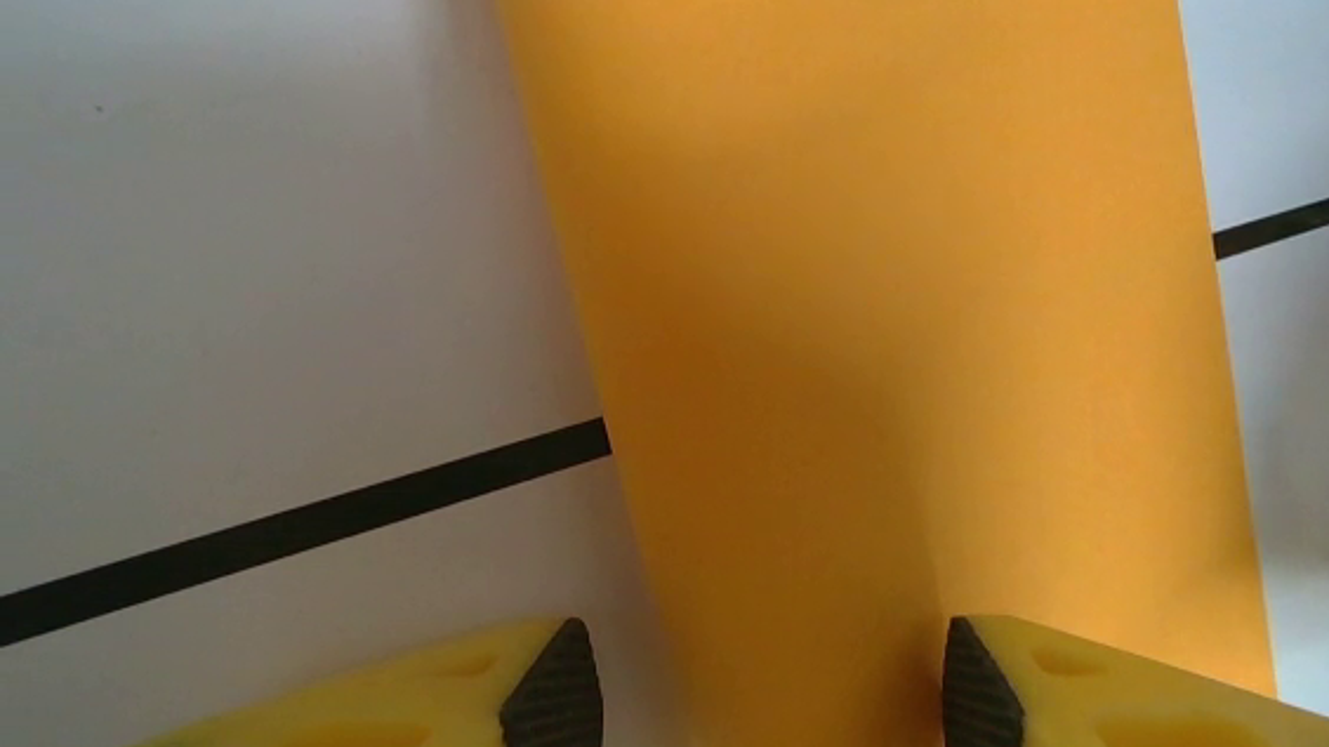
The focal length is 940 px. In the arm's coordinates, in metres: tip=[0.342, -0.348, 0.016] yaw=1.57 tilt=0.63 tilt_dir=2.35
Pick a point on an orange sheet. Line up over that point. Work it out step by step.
Orange sheet: pixel (840, 10)
Where the gripper would land: (749, 645)
Offset right in the picture ≈ 0.010 m
Offset up in the picture ≈ 0.066 m
Picture right, in the arm's axes = (cos(yaw), sin(yaw)) = (cos(1.57), sin(1.57)) = (0.001, 1.000)
Picture up, in the arm's axes = (-sin(yaw), cos(yaw)) = (-1.000, 0.001)
Move = offset right × picture right + offset up × picture up = 0.010 × (0.001, 1.000) + 0.066 × (-1.000, 0.001) = (-0.066, 0.010) m
Goal = tip + move = (0.342, -0.348) + (-0.066, 0.010) = (0.276, -0.338) m
Distance to move = √((-0.066)² + 0.010²) = 0.067 m
Lined up before the move (within 0.02 m)? 0.067 ≥ 0.02, so no
